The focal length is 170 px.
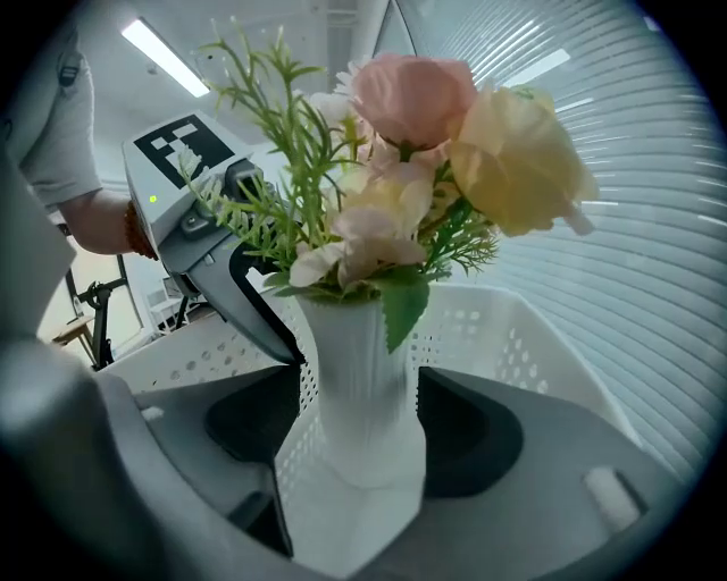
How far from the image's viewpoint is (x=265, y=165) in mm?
2038

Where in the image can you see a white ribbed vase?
(361, 381)

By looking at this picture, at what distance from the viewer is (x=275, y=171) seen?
209.3 centimetres
